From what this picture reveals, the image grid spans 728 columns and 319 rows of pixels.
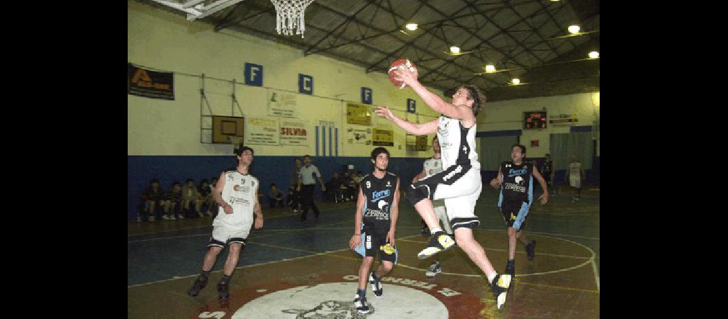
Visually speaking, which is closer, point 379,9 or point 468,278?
point 468,278

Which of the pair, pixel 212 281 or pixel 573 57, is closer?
pixel 212 281

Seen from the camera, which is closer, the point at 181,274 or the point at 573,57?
the point at 181,274

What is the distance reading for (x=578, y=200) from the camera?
20906mm

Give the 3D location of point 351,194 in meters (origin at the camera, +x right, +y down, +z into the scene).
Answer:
(-0.61, 1.71, 22.77)

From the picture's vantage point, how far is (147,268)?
7797 millimetres

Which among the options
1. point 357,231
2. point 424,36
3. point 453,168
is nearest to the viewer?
point 453,168

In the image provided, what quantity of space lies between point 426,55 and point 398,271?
20750 millimetres

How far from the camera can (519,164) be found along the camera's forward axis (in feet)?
24.8

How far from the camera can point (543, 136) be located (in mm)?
32500

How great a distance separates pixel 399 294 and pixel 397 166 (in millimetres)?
23050

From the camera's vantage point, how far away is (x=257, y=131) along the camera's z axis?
64.3ft

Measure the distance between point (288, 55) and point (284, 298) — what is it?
1682 cm

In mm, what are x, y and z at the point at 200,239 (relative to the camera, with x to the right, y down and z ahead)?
(-3944, 1937, 11203)

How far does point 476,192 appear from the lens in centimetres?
466

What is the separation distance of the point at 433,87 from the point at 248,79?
1672 cm

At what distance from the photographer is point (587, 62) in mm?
30094

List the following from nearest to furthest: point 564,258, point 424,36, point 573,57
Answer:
point 564,258 → point 424,36 → point 573,57

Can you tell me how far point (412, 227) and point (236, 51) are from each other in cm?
1087

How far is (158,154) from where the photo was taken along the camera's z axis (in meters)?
16.2

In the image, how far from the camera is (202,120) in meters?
17.6

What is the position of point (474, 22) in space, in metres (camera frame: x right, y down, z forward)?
(5.68, -7.02, 23.75)

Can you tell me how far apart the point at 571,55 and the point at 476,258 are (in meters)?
30.3
